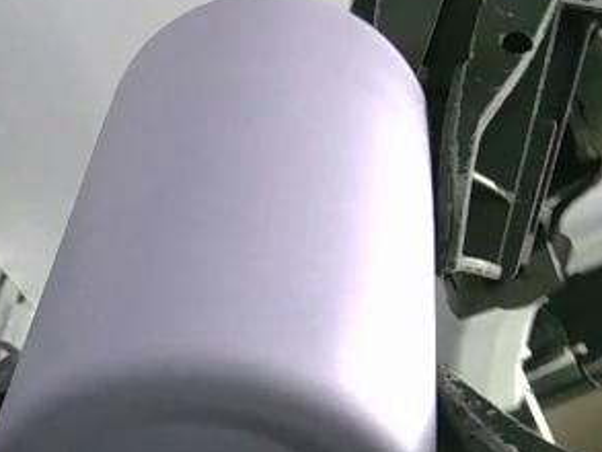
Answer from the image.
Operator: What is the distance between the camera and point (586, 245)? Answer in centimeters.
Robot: Its depth is about 83.8 centimeters.
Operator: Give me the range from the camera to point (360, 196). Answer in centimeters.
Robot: About 13.2 centimeters from the camera.
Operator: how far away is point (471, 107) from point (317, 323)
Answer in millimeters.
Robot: About 121 millimeters apart.
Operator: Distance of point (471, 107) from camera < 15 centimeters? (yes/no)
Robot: No.
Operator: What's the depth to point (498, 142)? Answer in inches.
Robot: Its depth is about 9.4 inches.
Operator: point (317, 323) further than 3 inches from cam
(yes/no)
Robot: Yes.
